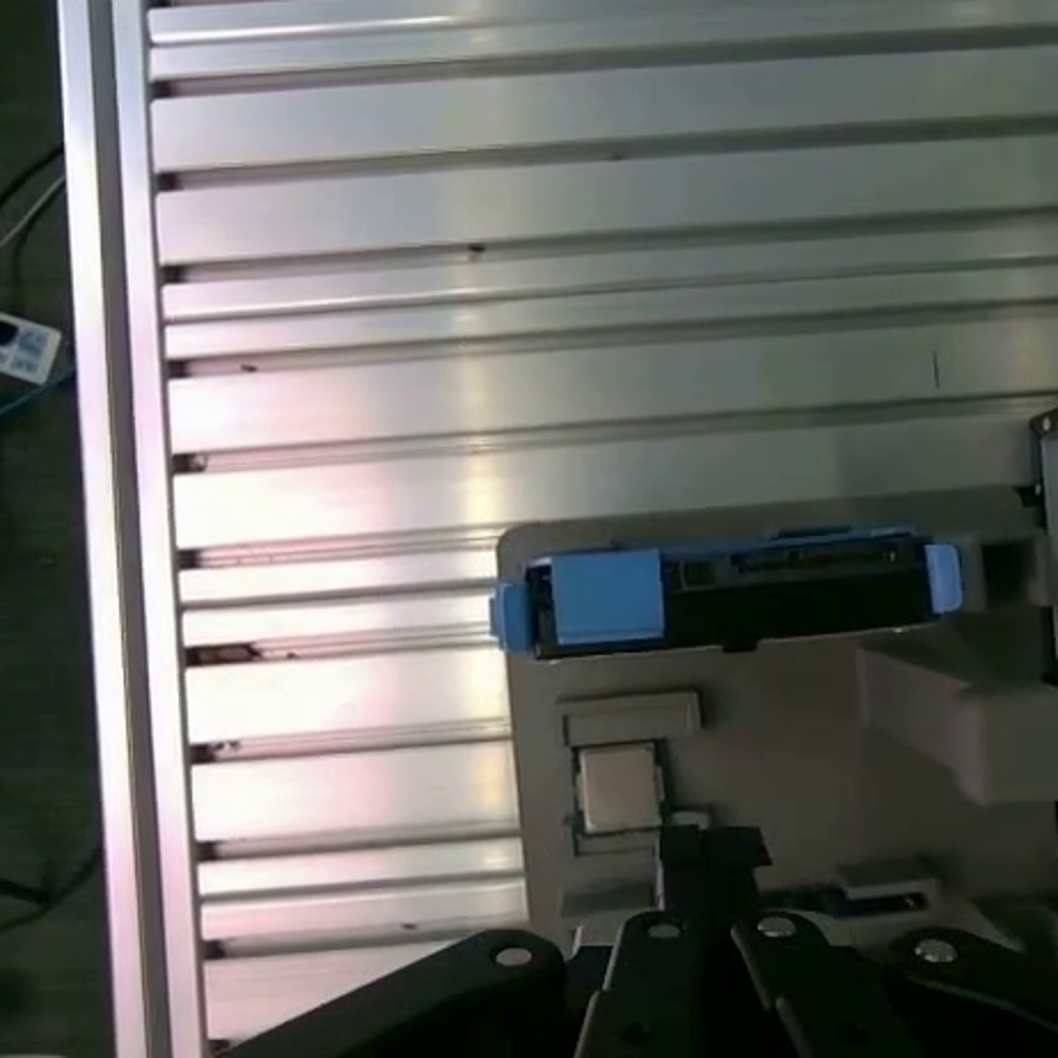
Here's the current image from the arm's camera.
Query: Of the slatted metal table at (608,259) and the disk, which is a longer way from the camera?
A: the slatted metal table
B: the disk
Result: A
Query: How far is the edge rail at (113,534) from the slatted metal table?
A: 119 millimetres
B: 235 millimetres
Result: B
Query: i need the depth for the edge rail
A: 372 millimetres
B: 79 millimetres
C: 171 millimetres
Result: A
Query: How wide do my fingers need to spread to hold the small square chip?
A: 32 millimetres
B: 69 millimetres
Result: A
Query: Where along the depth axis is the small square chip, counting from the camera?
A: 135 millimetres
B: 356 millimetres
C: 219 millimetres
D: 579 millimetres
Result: B
